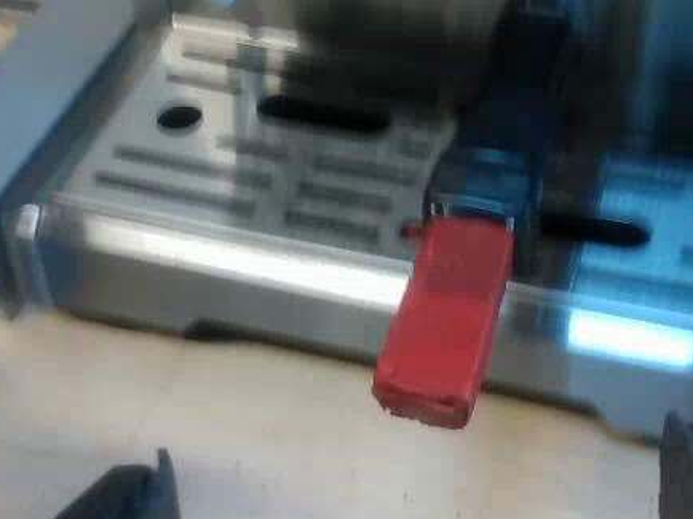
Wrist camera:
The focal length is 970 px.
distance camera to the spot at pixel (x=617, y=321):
0.331 m
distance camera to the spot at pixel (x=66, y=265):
0.384 m
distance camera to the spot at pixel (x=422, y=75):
0.442 m
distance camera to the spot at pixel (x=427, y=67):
0.444 m
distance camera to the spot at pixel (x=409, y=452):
0.368 m
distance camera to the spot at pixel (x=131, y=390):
0.398 m
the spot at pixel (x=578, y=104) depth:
0.417 m
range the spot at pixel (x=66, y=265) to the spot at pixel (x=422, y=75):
0.175 m
